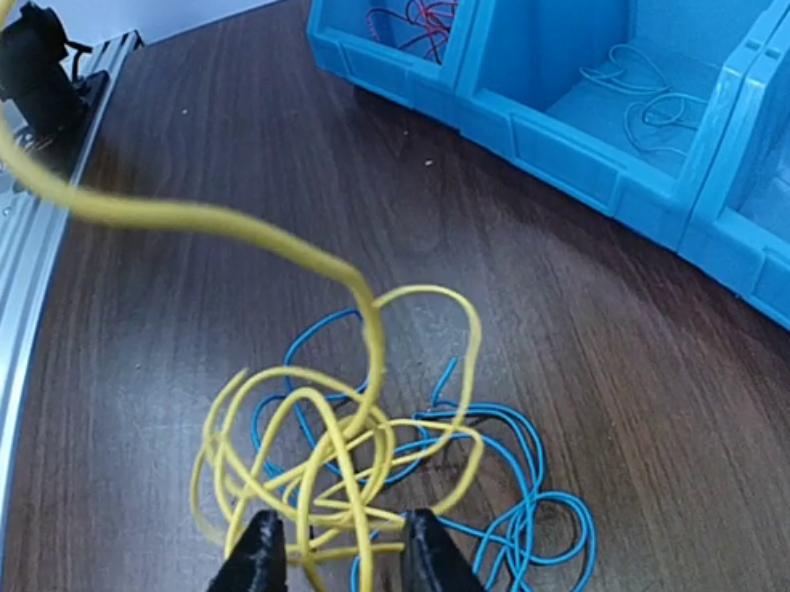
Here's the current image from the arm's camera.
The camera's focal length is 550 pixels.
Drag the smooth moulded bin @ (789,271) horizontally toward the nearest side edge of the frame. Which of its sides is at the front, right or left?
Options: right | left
right
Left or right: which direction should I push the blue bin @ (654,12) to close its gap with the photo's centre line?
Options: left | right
left
